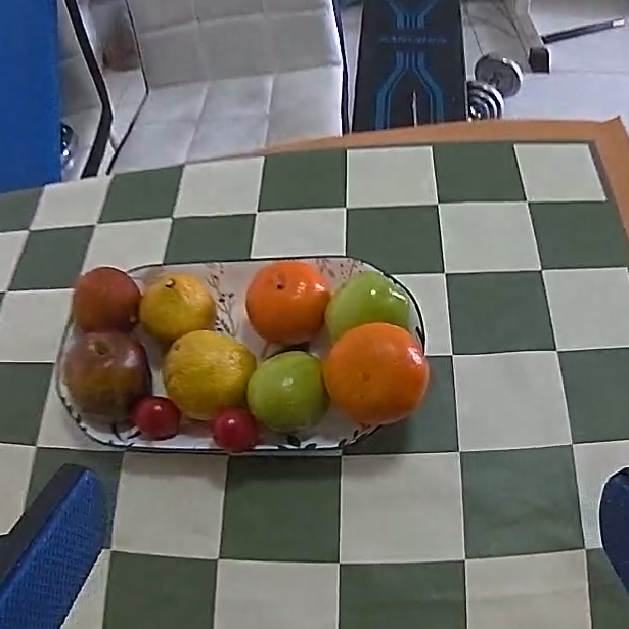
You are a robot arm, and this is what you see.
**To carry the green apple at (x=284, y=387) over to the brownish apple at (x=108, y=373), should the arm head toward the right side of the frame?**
no

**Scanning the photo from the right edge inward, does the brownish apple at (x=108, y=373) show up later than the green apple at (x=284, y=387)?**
yes

